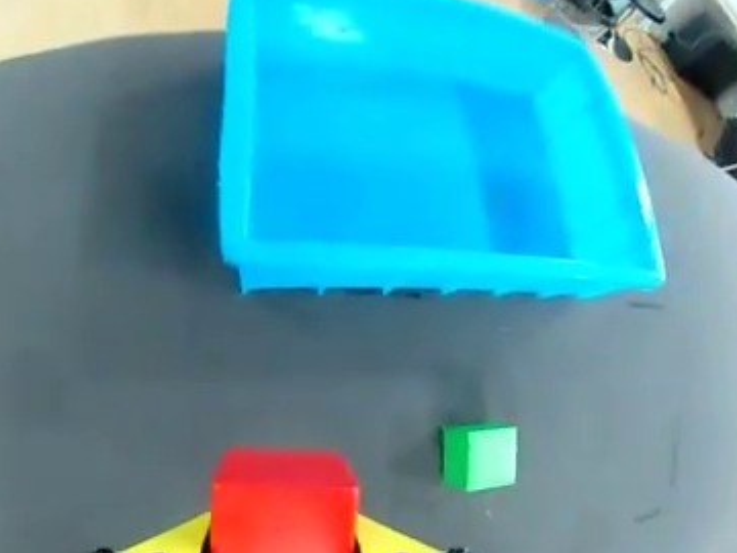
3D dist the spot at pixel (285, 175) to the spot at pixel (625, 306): 0.25 m
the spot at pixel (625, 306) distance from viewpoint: 0.28 m
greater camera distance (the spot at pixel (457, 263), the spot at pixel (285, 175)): The spot at pixel (285, 175)
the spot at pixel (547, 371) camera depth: 0.24 m
